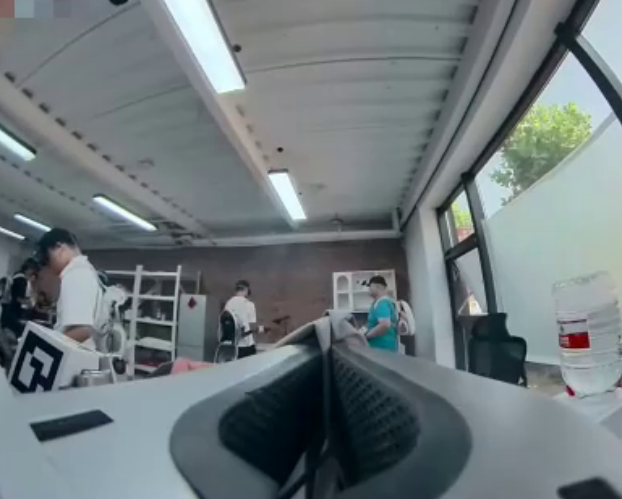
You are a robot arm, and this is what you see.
The image puts point <276, 5> at a depth of 1.11 m.
Point <451, 271> is at a depth of 3.17 m.
Between point <443, 153> and point <381, 229>, the one that lies farther from the camera is point <381, 229>.
The distance separating point <451, 271> and point <408, 36> is roughly 2.94 m.
Seen from the camera, point <428, 258> lies at a depth of 3.29 m.
